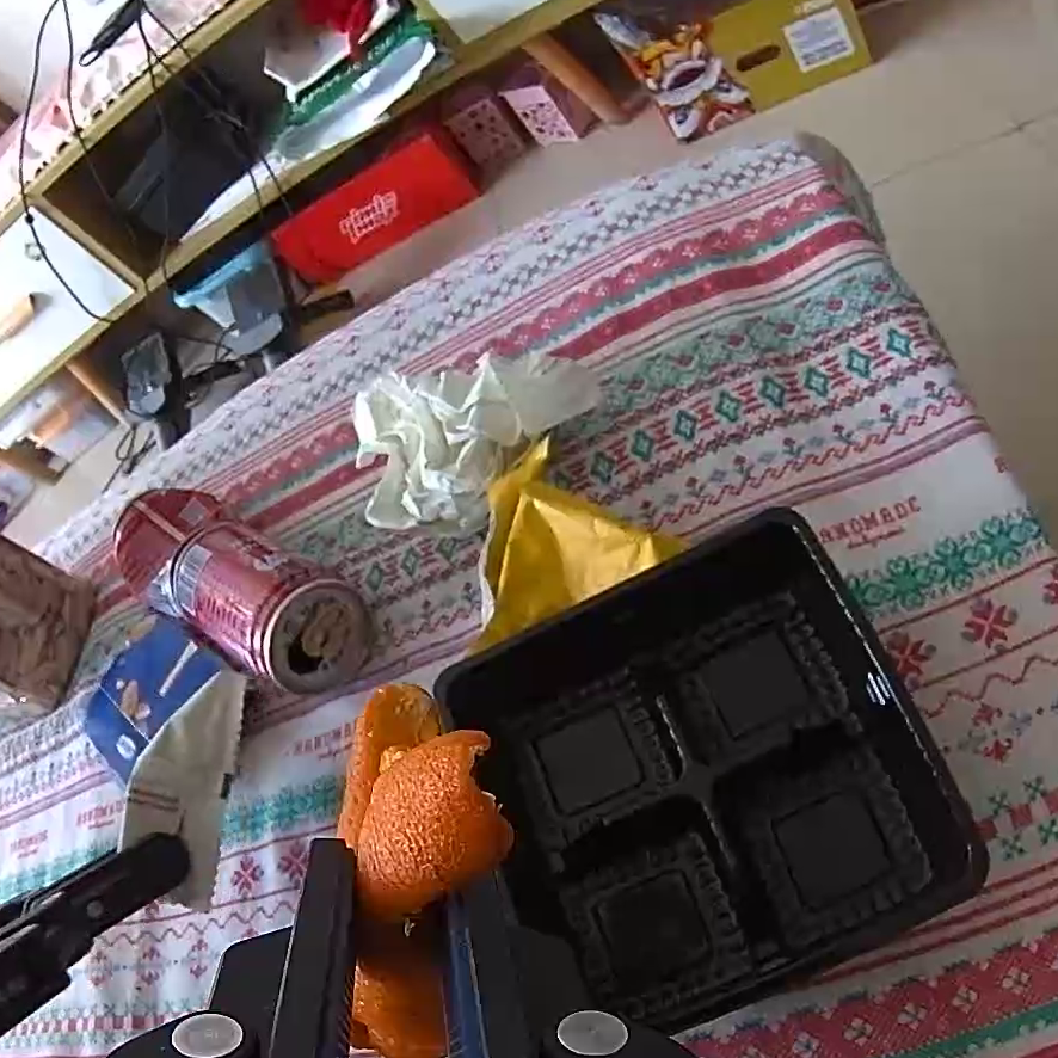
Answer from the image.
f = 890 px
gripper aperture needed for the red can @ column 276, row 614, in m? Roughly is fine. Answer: 0.05
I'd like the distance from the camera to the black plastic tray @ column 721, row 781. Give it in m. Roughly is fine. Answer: 0.22
